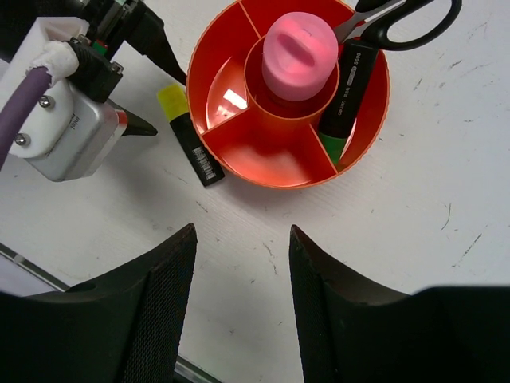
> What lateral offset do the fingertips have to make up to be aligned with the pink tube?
0.029 m to the right.
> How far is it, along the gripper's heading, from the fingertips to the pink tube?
0.083 m.
